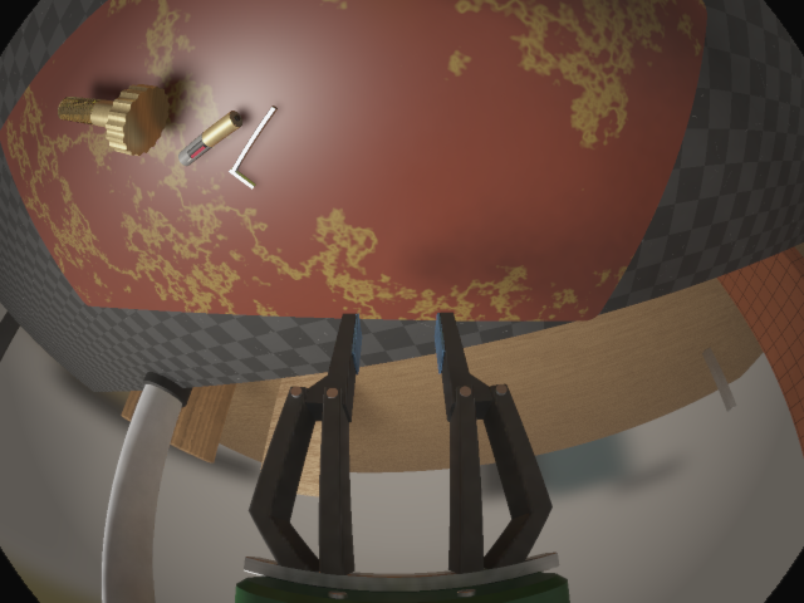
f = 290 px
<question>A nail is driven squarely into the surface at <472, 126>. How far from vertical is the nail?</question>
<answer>0°</answer>
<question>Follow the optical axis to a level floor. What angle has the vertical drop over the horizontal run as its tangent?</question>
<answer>43°</answer>
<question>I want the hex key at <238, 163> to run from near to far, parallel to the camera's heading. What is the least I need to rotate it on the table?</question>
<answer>45°</answer>
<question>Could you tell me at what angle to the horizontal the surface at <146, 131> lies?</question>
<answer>90°</answer>
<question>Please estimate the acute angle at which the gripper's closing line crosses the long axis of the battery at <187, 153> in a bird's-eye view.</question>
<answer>20°</answer>
